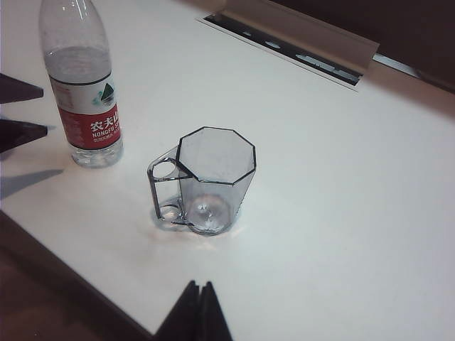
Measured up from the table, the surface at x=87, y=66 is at 143 millimeters.
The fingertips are 228 millimeters off the table.
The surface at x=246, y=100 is 0 millimeters above the table.
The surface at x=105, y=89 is 116 millimeters above the table.
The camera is 324 millimeters above the table.
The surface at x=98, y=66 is 141 millimeters above the table.
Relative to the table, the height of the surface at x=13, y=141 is 85 millimeters.
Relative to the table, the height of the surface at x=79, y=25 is 178 millimeters.
